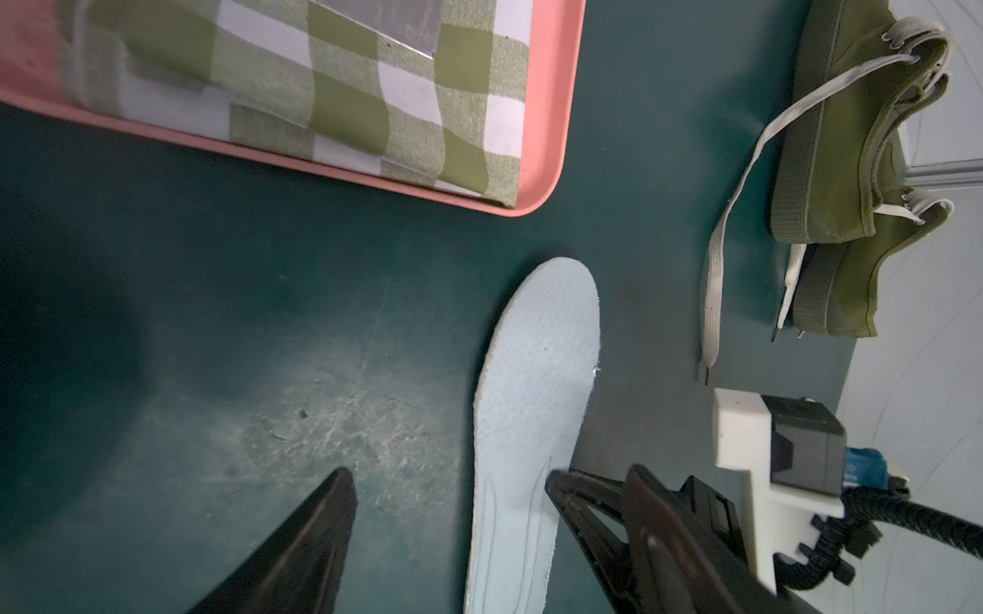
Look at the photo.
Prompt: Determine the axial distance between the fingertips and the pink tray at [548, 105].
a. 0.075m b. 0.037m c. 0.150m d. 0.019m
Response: c.

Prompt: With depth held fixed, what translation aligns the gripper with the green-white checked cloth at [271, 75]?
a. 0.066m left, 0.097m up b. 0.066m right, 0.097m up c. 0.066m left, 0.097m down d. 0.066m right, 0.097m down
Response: a.

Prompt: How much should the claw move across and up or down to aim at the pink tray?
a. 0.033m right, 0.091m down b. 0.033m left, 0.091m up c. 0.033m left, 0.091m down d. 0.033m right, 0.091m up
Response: d.

